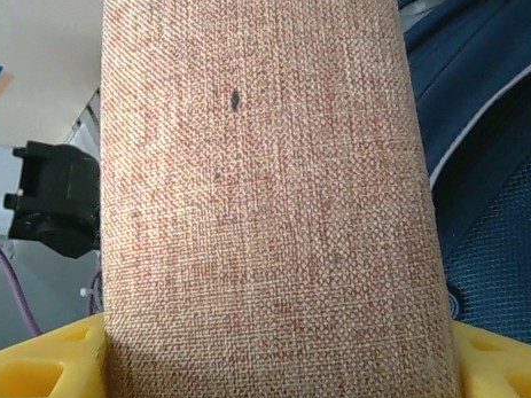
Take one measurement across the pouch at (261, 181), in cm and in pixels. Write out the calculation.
True span ≈ 5.6 cm
Endpoints: (102, 181), (427, 181)
Span in pixels = 427 − 102 = 325 px
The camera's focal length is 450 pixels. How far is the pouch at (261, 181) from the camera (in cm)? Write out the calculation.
Depth = focal length × true span / span in pixels = 450 × 5.6 / 325 = 7.8 cm
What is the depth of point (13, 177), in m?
0.36
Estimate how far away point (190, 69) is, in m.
0.08
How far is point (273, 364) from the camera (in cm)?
6.8
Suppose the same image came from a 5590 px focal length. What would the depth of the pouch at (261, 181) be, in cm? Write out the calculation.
Depth = focal length × true span / span in pixels = 5590 × 5.6 / 325 = 96.3 cm
